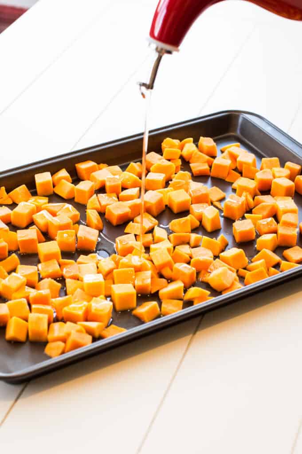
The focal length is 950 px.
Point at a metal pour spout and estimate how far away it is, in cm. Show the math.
Location: (153, 71)
Opposite edges: (142, 95), (163, 48)
Span in pixels = √((163 - 142)² + (95 - 48)²) = 51 px
Real span ≈ 4.2 cm
Distance from the camera = focal length · real span / span in pixels = 950 · 4.2 / 51 = 78.2 cm
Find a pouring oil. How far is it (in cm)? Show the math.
Location: (143, 161)
Opposite edges: (140, 258), (147, 90)
Span in pixels = √((147 - 140)² + (258 - 90)²) = 168 px
Real span ≈ 16.1 cm
Distance from the camera = focal length · real span / span in pixels = 950 · 16.1 / 168 = 91.0 cm
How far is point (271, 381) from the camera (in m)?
0.843
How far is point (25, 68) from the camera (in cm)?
127.4
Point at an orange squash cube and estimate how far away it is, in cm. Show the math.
Location: (267, 258)
Opposite edges: (255, 255), (280, 260)
Span in pixels = √((280 - 255)² + (260 - 255)²) = 25 px
Real span ≈ 2.6 cm
Distance from the camera = focal length · real span / span in pixels = 950 · 2.6 / 25 = 98.8 cm
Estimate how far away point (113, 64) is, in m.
1.317
